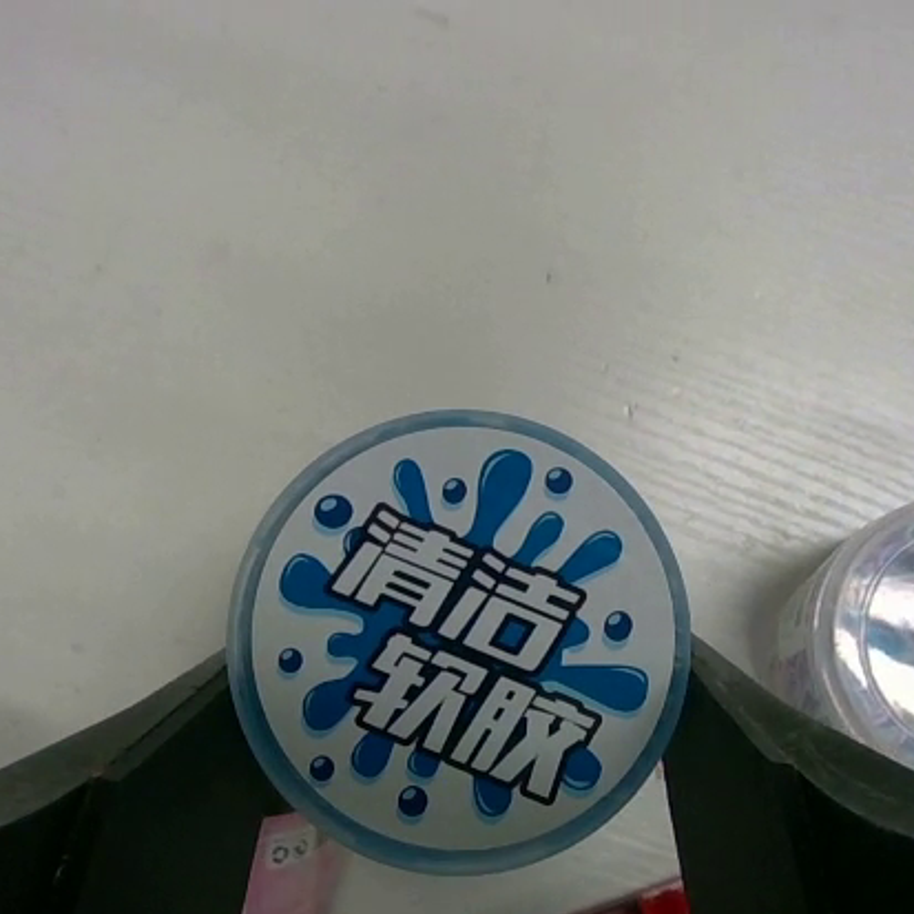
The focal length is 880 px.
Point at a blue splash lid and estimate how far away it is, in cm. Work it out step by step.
Location: (459, 653)
Edges: (459, 412), (459, 873)
Size in the image = 873 - 412 = 461 px
Physical size ≈ 6.0 cm
Depth = focal length · physical size / size in the image = 880 · 6.0 / 461 = 11.5 cm
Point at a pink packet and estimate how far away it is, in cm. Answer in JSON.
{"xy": [297, 864], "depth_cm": 18.0}
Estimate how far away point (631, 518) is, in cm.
11.8
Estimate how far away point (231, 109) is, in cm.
23.6
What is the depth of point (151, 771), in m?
0.092
